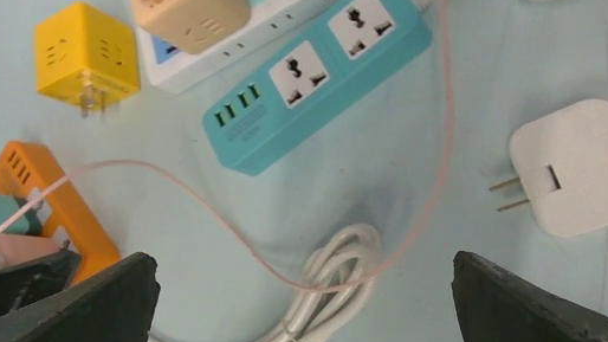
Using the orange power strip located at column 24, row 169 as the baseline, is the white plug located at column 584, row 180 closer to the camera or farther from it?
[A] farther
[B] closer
B
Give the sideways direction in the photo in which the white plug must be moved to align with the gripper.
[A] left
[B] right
A
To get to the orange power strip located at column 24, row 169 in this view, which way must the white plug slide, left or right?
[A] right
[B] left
B
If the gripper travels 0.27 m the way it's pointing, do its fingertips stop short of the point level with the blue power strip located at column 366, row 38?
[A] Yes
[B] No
B
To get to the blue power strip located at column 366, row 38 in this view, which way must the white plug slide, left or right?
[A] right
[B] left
B
